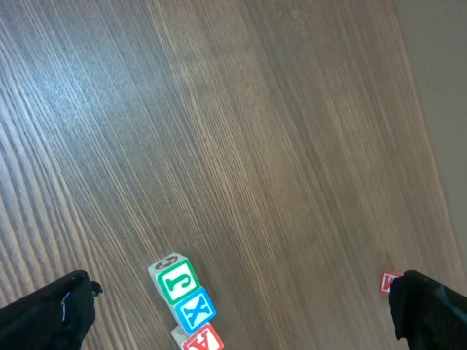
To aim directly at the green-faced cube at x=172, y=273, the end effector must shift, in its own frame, down.
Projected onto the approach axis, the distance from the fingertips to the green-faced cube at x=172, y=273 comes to 13 centimeters.
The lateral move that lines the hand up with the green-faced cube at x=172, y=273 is 6 centimeters left.
